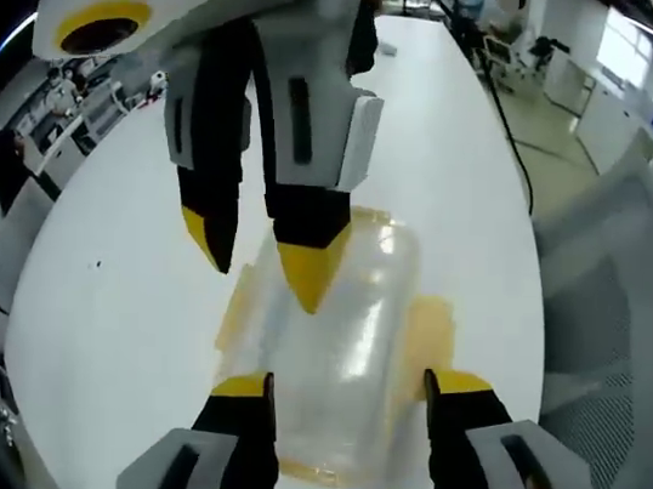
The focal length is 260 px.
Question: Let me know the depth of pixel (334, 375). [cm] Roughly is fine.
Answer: 19

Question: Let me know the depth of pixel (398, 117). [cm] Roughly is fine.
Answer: 37

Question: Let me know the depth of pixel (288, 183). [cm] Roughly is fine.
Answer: 8

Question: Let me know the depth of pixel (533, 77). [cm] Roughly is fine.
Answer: 219

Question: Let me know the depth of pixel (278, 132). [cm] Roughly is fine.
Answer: 7

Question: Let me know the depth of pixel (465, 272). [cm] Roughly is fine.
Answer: 22

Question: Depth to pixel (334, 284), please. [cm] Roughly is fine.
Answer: 23

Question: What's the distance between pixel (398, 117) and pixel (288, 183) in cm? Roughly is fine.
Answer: 37

